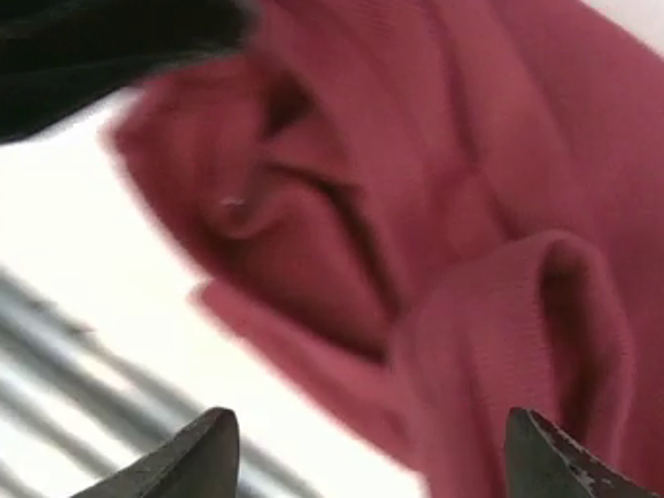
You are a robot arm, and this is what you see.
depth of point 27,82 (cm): 15
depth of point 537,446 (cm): 12
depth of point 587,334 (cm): 20
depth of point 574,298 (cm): 20
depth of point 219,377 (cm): 27
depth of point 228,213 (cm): 23
